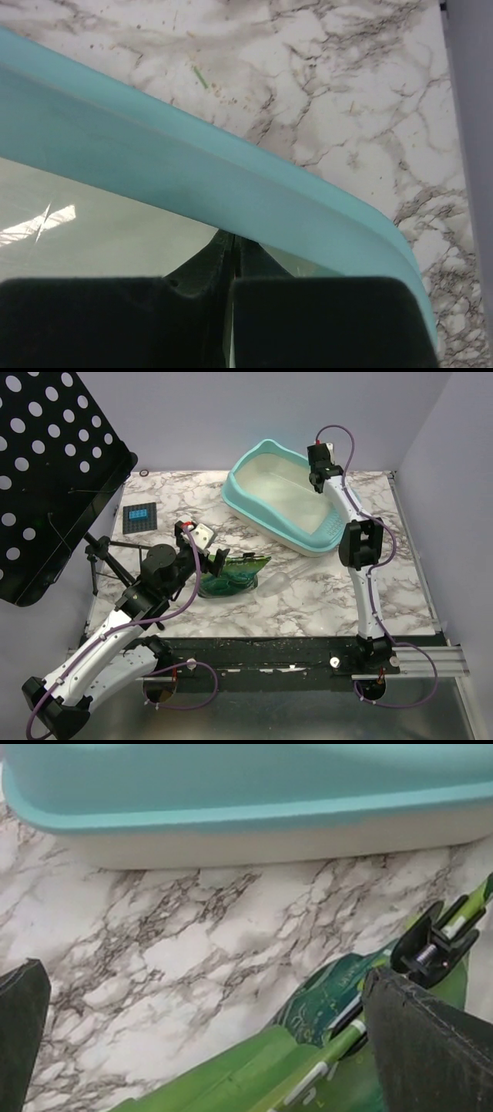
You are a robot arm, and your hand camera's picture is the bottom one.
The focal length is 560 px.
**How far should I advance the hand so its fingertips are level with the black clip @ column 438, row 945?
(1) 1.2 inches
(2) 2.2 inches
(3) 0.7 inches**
2

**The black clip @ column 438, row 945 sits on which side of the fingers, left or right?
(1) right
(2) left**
1

